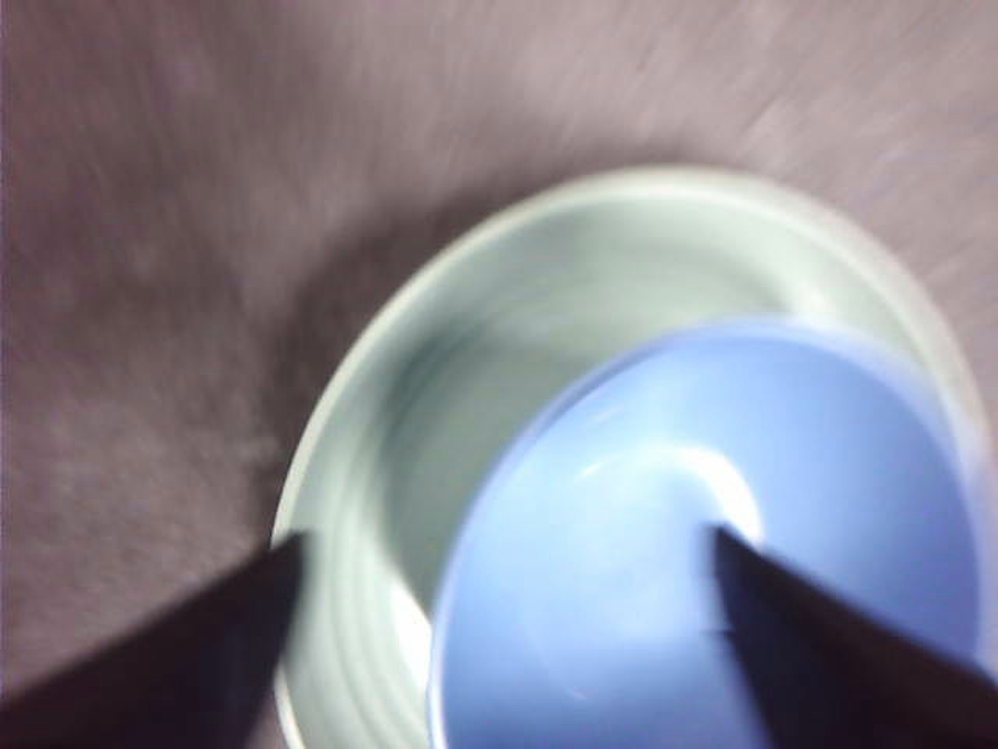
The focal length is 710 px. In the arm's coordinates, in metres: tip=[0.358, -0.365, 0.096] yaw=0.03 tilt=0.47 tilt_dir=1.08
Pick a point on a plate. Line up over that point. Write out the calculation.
Plate: at (604, 264)
Spot straight below the gripper: (456, 501)
Gap right in the picture ~ 0.036 m
Gap up in the picture ~ 0.060 m
Picture right, in the arm's axes = (cos(yaw), sin(yaw)) = (cos(0.03), sin(0.03)) = (1.000, 0.030)
Picture up, in the arm's axes = (-sin(yaw), cos(yaw)) = (-0.030, 1.000)
Move = gap right * picture right + gap up * picture up = 0.036 * (1.000, 0.030) + 0.060 * (-0.030, 1.000) = (0.034, 0.061) m
Target = tip + move = (0.358, -0.365) + (0.034, 0.061) = (0.392, -0.304) m
Distance to move = sqrt(0.034**2 + 0.061**2) = 0.070 m
Lined up before the move (within 0.02 m)? 0.070 >= 0.02, so no
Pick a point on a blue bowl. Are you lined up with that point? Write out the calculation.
Blue bowl: at (791, 436)
Spot straight below the gripper: (456, 501)
Gap right in the picture ~ 0.084 m
Gap up in the picture ~ 0.016 m
Picture right, in the arm's axes = (cos(yaw), sin(yaw)) = (cos(0.03), sin(0.03)) = (1.000, 0.030)
Picture up, in the arm's axes = (-sin(yaw), cos(yaw)) = (-0.030, 1.000)
Move = gap right * picture right + gap up * picture up = 0.084 * (1.000, 0.030) + 0.016 * (-0.030, 1.000) = (0.084, 0.019) m
Target = tip + move = (0.358, -0.365) + (0.084, 0.019) = (0.442, -0.346) m
Distance to move = sqrt(0.084**2 + 0.019**2) = 0.086 m
Lined up (within 0.02 m)? 0.086 >= 0.02, so no
